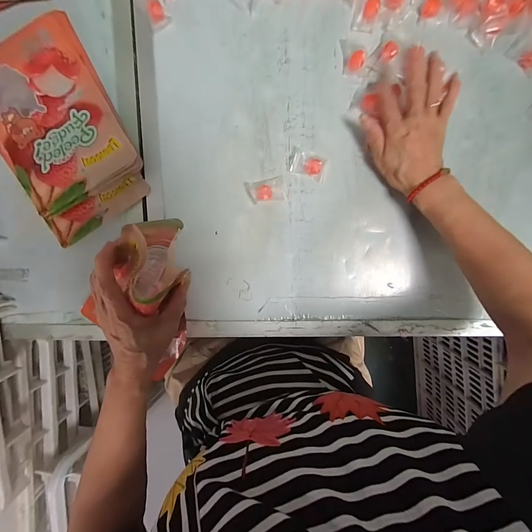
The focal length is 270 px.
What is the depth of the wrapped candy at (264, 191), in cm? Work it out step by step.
Edges: (247, 193), (284, 187)
Physical size ≈ 5.3 cm
Size in the image = √((284 - 247)² + (193 - 187)²) = 37 px
Distance = focal length · physical size / size in the image = 270 · 5.3 / 37 = 38.7 cm
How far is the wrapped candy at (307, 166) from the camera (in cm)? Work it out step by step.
Edges: (287, 158), (324, 169)
Physical size ≈ 5.3 cm
Size in the image = √((324 - 287)² + (169 - 158)²) = 39 px
Distance = focal length · physical size / size in the image = 270 · 5.3 / 39 = 36.7 cm
